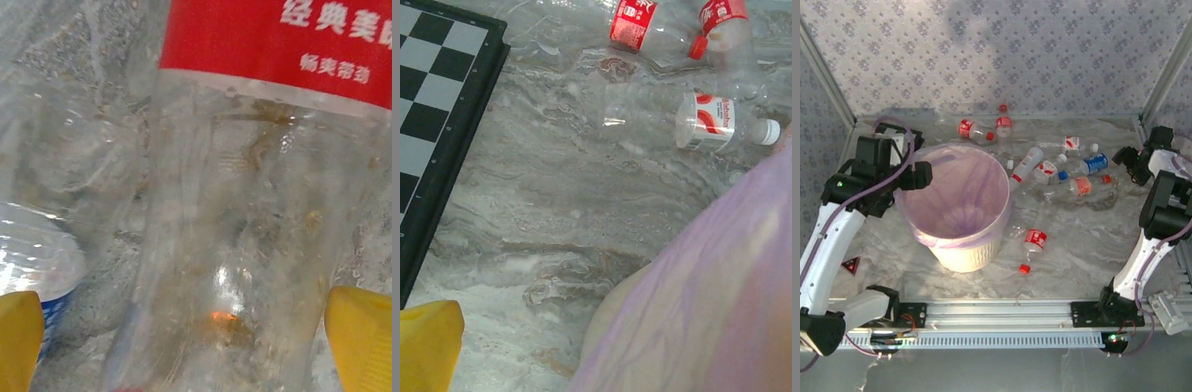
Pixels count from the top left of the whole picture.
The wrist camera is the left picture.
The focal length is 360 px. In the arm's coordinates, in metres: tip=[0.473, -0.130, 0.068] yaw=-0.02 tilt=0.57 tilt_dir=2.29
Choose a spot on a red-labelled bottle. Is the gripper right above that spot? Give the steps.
Red-labelled bottle: at (272, 179)
Going straight down, the gripper lands at: (233, 259)
Offset right in the image ≈ 0.014 m
Offset up in the image ≈ 0.029 m
Image right, in the arm's axes = (cos(yaw), sin(yaw)) = (cos(-0.02), sin(-0.02)) = (1.000, -0.020)
Image up, in the arm's axes = (-sin(yaw), cos(yaw)) = (0.020, 1.000)
Move = offset right * image right + offset up * image up = 0.014 * (1.000, -0.020) + 0.029 * (0.020, 1.000) = (0.015, 0.029) m
New position = tip + move = (0.473, -0.130) + (0.015, 0.029) = (0.488, -0.101) m
Distance to move = sqrt(0.015^2 + 0.029^2) = 0.033 m
Lined up (within 0.02 m)? 0.033 >= 0.02, so no
